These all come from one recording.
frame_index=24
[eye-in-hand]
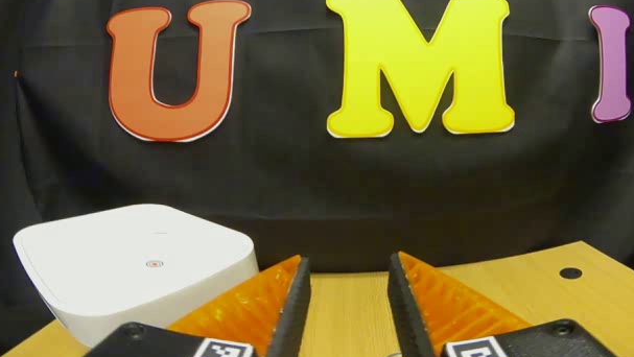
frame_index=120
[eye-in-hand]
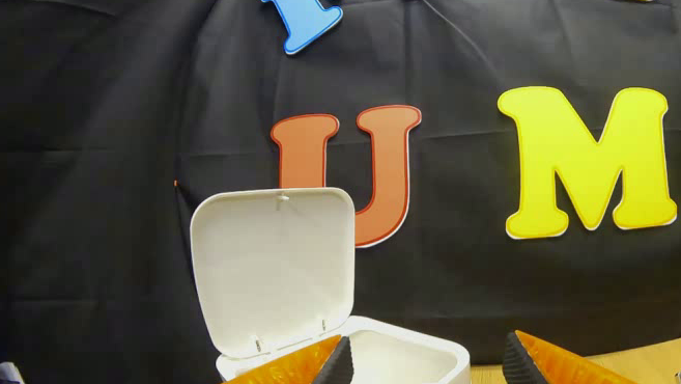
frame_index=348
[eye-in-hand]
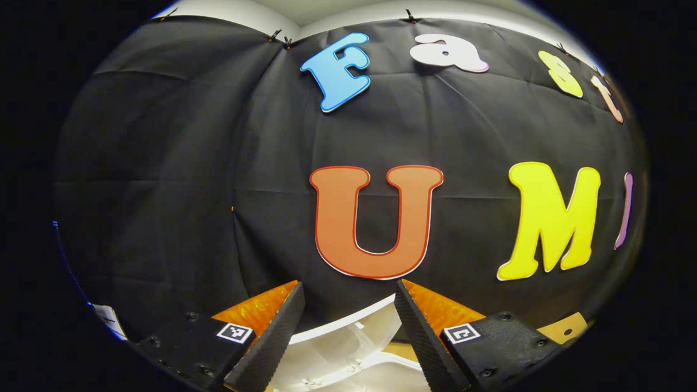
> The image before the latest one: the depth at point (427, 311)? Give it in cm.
56.7 cm
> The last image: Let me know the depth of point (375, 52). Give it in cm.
45.7 cm
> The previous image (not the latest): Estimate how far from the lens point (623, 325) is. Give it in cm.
41.1 cm
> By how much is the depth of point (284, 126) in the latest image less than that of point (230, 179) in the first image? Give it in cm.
8.5 cm
